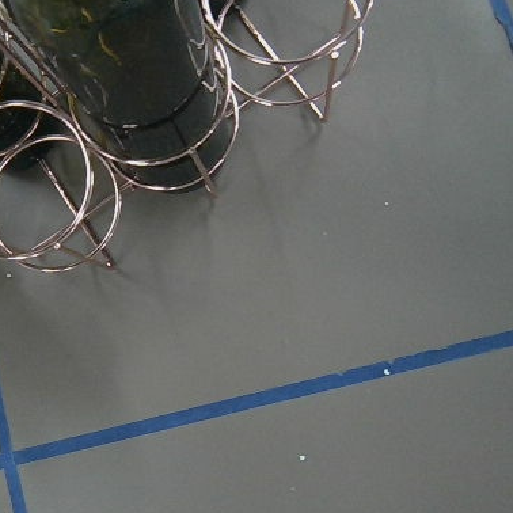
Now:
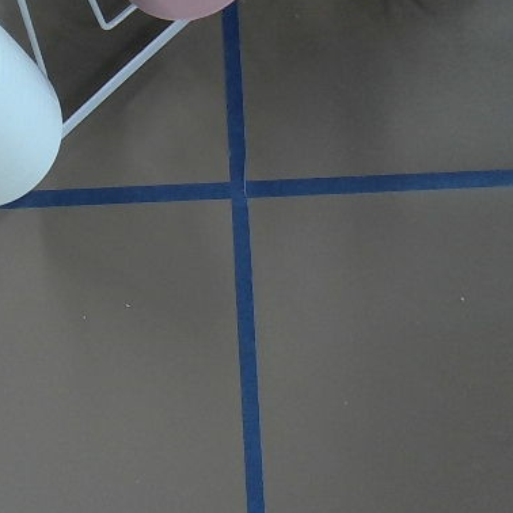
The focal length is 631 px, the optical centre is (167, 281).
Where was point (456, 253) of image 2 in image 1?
[194, 482]
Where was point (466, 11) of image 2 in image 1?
[164, 271]
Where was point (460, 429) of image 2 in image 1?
out of view
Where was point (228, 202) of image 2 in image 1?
[2, 472]
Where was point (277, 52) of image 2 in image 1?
[19, 340]
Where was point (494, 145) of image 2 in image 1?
[209, 381]
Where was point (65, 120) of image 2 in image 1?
out of view
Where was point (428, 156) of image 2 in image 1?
[154, 402]
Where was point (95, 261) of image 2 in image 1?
out of view
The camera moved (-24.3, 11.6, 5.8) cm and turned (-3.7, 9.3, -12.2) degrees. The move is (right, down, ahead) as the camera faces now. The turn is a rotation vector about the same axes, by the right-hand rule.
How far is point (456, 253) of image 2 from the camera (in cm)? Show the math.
In image 1: (194, 482)
Lens distortion: small
Corrected for the turn = (194, 482) rotated by (3.7, -9.3, 12.2) degrees = (54, 431)
Disparity in x = 54 - 456 = -402 px
Pixels from centre = 54 - 167 = -113 px
Depth = (focal length * move right - pixels from centre * move ahead) / disparity = (631 * (-24.3) - (-113) * 5.8) / (-402) = (-15333.3 - (-655.4)) / (-402) = -14677.9 / (-402) = 36.5 cm
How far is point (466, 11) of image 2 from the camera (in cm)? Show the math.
In image 1: (164, 271)
Lens distortion: small
Corrected for the turn = (164, 271) rotated by (3.7, -9.3, 12.2) degrees = (68, 219)
Disparity in x = 68 - 466 = -398 px
Pixels from centre = 68 - 167 = -99 px
Depth = (focal length * move right - pixels from centre * move ahead) / disparity = (631 * (-24.3) - (-99) * 5.8) / (-398) = (-15333.3 - (-574.2)) / (-398) = -14759.1 / (-398) = 37.1 cm
